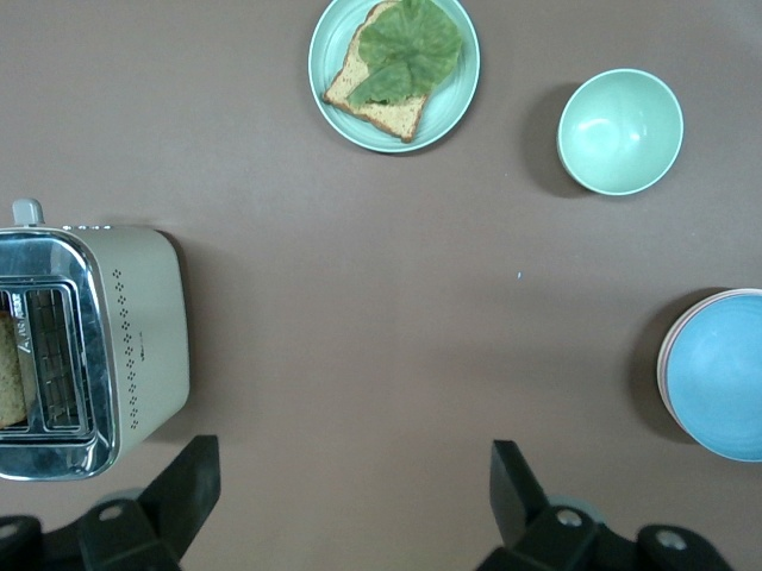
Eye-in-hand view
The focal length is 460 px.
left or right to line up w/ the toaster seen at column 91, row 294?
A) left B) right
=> A
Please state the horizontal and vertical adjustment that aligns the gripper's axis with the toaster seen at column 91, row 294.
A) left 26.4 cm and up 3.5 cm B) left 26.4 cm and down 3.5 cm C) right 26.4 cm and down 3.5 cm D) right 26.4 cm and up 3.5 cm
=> A
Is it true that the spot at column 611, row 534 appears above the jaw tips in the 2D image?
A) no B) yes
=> A
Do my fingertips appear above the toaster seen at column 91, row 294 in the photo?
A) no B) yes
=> A
